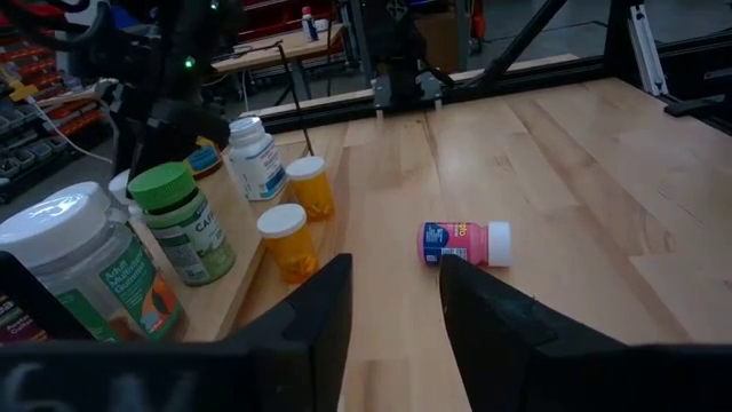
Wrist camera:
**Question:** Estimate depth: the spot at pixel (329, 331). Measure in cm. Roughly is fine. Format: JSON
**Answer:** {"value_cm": 7}

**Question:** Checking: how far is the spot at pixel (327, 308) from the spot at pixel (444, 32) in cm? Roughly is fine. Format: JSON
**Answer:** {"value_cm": 252}

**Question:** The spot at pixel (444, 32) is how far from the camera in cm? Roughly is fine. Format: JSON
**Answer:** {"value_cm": 228}

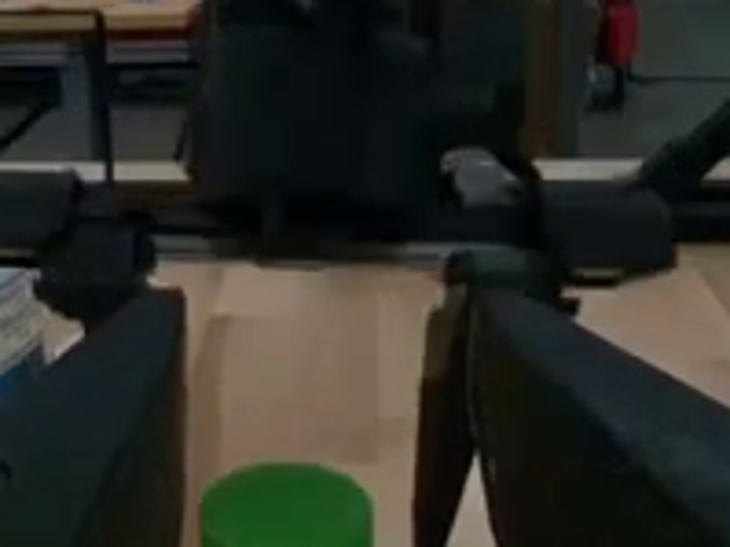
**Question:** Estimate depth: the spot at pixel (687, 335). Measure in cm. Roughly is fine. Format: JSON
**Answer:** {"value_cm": 63}

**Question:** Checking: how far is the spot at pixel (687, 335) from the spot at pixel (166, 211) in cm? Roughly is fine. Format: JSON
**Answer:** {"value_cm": 40}

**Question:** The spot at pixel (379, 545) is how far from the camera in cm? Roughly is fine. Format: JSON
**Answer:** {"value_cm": 45}

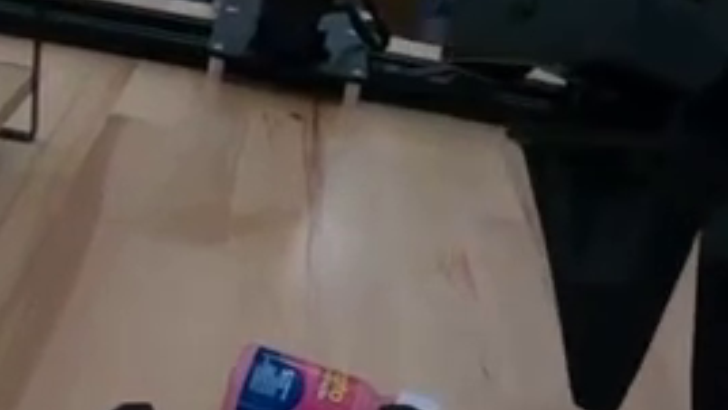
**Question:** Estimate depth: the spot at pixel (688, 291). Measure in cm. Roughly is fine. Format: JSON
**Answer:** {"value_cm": 55}

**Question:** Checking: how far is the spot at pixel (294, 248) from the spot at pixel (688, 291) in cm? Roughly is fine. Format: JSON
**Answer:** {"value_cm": 23}

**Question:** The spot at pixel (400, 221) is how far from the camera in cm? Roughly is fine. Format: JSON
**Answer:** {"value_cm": 54}

